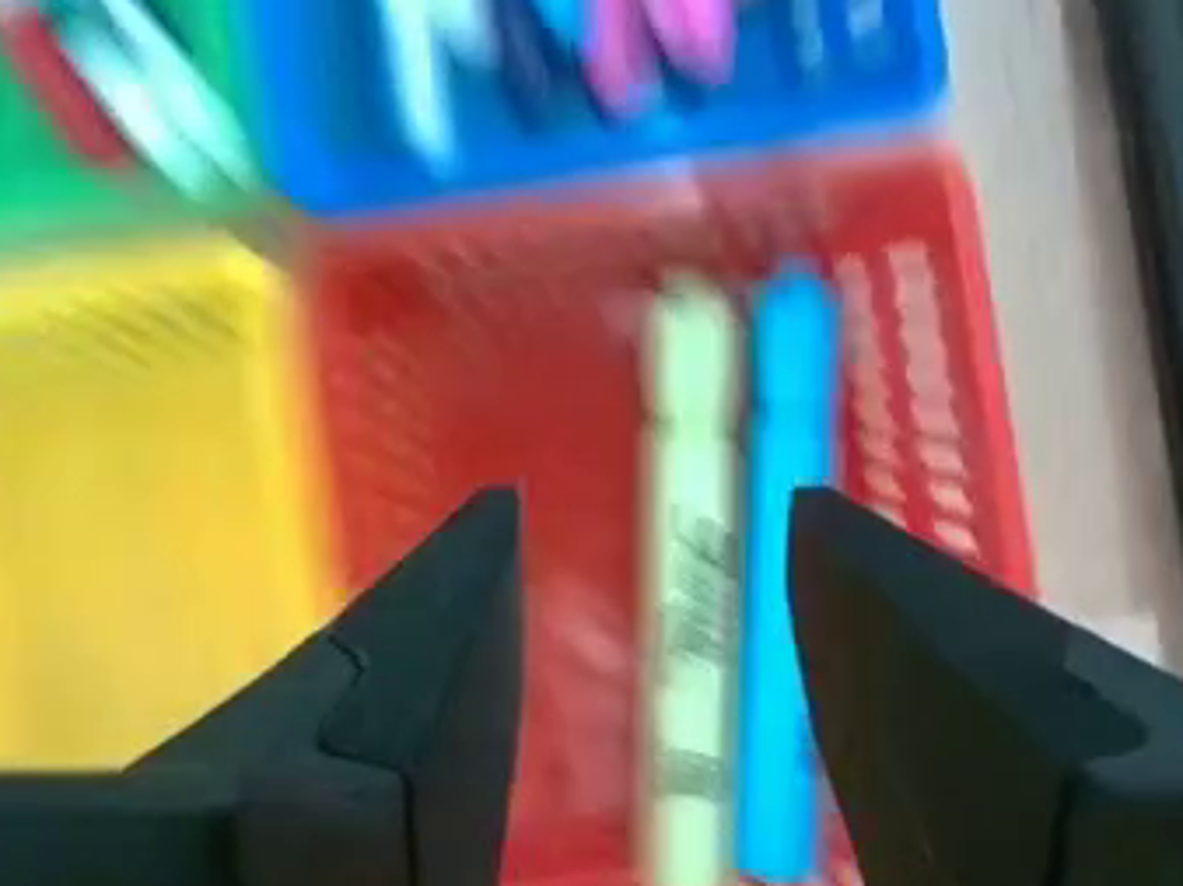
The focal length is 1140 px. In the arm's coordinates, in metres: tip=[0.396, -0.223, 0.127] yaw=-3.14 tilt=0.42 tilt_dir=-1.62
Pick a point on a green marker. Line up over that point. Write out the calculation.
Green marker: at (694, 355)
Where the gripper would land: (584, 452)
Offset right in the picture ~ 0.021 m
Offset up in the picture ~ 0.020 m
Picture right, in the arm's axes = (cos(yaw), sin(yaw)) = (cos(-3.14), sin(-3.14)) = (-1.000, -0.002)
Picture up, in the arm's axes = (-sin(yaw), cos(yaw)) = (0.002, -1.000)
Move = offset right * picture right + offset up * picture up = 0.021 * (-1.000, -0.002) + 0.020 * (0.002, -1.000) = (-0.021, -0.020) m
New position = tip + move = (0.396, -0.223) + (-0.021, -0.020) = (0.375, -0.243) m
Distance to move = sqrt((-0.021)**2 + (-0.020)**2) = 0.029 m
Lined up already (within 0.02 m)? 0.029 >= 0.02, so no
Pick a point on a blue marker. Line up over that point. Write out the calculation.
Blue marker: at (796, 316)
Where the gripper would land: (584, 452)
Offset right in the picture ~ 0.040 m
Offset up in the picture ~ 0.028 m
Picture right, in the arm's axes = (cos(yaw), sin(yaw)) = (cos(-3.14), sin(-3.14)) = (-1.000, -0.002)
Picture up, in the arm's axes = (-sin(yaw), cos(yaw)) = (0.002, -1.000)
Move = offset right * picture right + offset up * picture up = 0.040 * (-1.000, -0.002) + 0.028 * (0.002, -1.000) = (-0.040, -0.028) m
New position = tip + move = (0.396, -0.223) + (-0.040, -0.028) = (0.356, -0.251) m
Distance to move = sqrt((-0.040)**2 + (-0.028)**2) = 0.049 m
Lined up already (within 0.02 m)? 0.049 >= 0.02, so no
